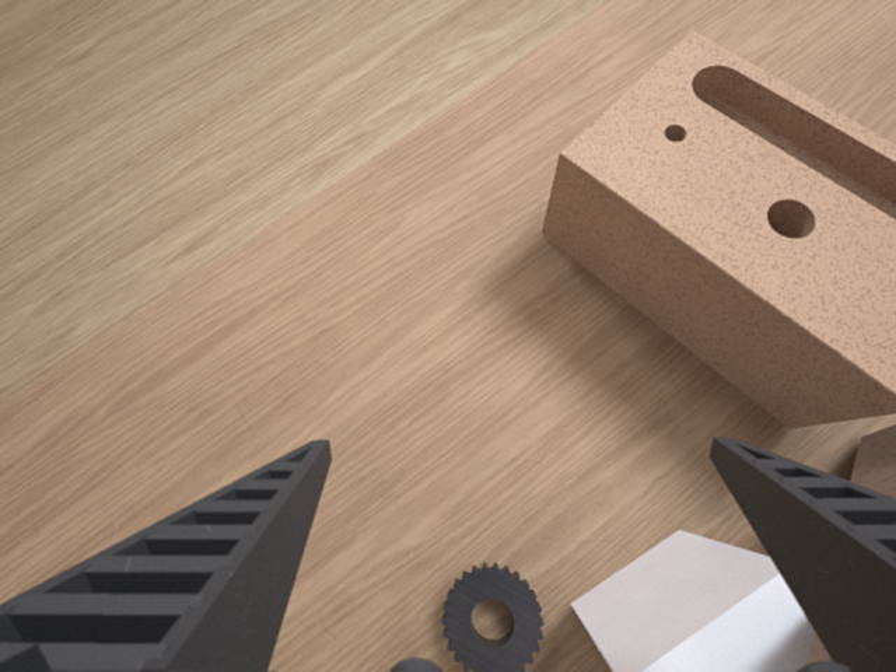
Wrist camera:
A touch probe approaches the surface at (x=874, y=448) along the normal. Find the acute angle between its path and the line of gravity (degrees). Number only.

90

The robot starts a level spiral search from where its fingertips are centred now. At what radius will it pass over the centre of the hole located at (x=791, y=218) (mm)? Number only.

136

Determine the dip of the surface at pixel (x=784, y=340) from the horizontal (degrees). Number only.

90

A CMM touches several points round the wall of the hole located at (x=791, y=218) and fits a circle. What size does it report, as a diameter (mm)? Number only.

17

